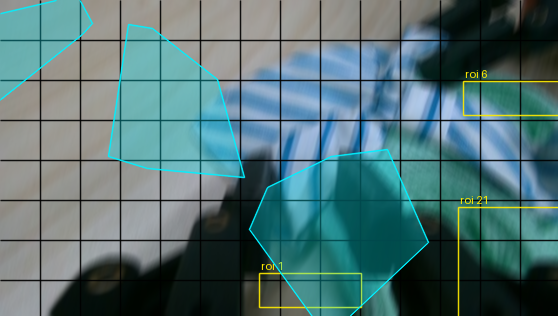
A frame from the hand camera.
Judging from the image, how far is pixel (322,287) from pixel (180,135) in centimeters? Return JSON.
{"answer_cm": 9}

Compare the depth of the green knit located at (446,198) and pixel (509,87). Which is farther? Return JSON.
{"answer": "pixel (509,87)"}

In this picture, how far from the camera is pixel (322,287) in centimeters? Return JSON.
{"answer_cm": 11}

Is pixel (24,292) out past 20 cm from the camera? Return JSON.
{"answer": false}

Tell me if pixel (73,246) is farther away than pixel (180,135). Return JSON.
{"answer": false}

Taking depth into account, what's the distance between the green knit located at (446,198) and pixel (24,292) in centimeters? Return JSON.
{"answer_cm": 15}

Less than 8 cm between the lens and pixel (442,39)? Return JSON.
{"answer": false}

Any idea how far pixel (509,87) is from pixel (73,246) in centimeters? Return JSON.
{"answer_cm": 18}

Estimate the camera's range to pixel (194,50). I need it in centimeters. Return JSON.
{"answer_cm": 15}

